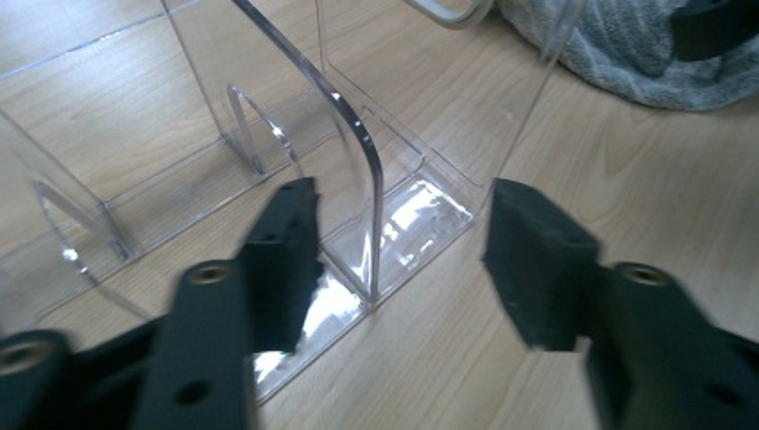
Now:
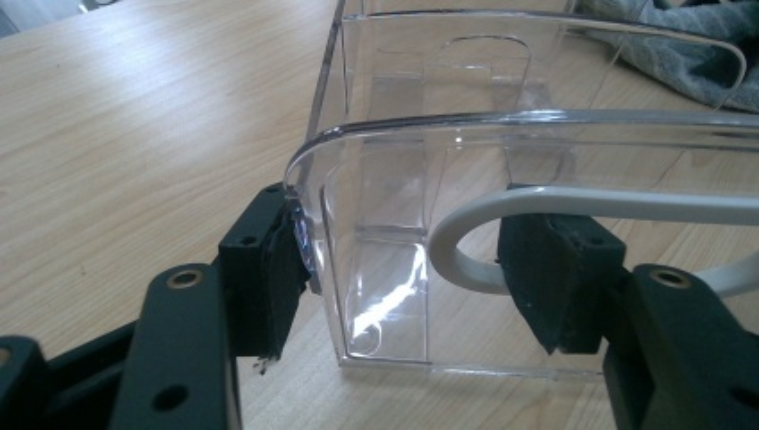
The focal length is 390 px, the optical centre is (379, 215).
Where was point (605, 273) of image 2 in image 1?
on the gripper
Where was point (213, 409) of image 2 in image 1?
on the gripper
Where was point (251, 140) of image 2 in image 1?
[95, 182]
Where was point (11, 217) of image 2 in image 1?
out of view
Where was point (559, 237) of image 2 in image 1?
on the gripper
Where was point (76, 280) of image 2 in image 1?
out of view
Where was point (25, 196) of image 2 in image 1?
out of view
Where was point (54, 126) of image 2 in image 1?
out of view
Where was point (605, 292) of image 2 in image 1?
on the gripper
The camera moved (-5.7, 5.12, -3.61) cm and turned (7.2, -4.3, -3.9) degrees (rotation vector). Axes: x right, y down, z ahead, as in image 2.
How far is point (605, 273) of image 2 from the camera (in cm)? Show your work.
Same point in image 1: it moves with the camera, so can't triangulate
Depth by eye ≈ 7.5 cm
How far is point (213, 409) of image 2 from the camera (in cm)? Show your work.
Same point in image 1: it moves with the camera, so can't triangulate
Depth by eye ≈ 5.0 cm
